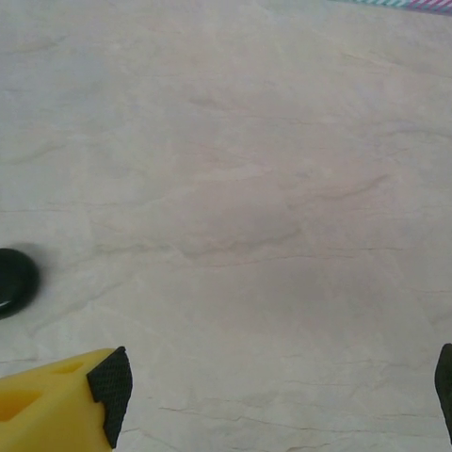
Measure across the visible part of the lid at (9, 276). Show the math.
Actual size ~ 4.5 cm
Edge pixels: (9, 249), (9, 314)
Size in pixels = 314 - 249 = 65 px
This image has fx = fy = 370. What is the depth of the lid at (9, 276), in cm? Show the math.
Distance from the camera = focal length * actual size / size in pixels = 370 * 4.5 / 65 = 25.6 cm
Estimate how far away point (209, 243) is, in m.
0.284
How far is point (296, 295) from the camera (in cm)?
27.0
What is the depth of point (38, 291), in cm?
25.7
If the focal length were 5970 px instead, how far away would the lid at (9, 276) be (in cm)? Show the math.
Distance from the camera = focal length * actual size / size in pixels = 5970 * 4.5 / 65 = 413.3 cm
